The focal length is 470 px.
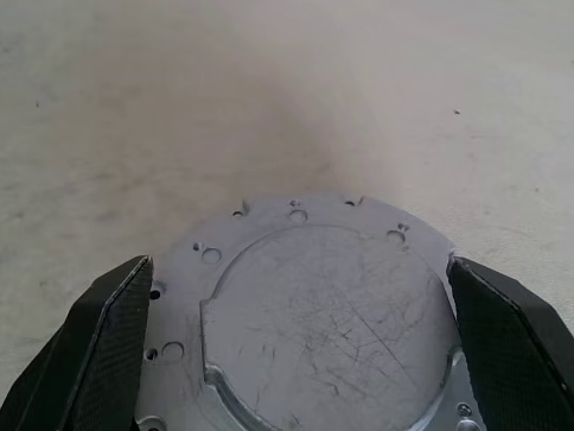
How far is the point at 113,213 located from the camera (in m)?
0.18

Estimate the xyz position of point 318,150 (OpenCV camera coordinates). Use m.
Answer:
(0.014, -0.029, 0.206)

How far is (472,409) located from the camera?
0.09 meters

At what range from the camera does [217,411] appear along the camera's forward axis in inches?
3.44

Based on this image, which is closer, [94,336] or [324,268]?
[94,336]

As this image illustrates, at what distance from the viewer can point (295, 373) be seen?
0.09 m

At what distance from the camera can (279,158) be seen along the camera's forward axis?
0.661ft

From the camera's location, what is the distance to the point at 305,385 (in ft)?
0.28

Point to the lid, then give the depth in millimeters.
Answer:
[320,328], 95 millimeters

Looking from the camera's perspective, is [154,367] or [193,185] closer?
[154,367]

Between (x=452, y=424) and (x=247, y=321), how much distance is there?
0.140 ft

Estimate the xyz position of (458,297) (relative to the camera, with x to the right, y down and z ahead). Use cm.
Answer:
(3.5, 1.7, 9.9)

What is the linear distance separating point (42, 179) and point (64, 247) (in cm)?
4.0

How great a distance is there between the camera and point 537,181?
0.20 m

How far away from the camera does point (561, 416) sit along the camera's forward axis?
68 mm

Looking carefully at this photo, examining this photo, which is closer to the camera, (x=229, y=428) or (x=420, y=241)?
(x=229, y=428)

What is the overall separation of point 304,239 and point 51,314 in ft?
0.30

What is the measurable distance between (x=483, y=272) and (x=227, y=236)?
0.06 meters
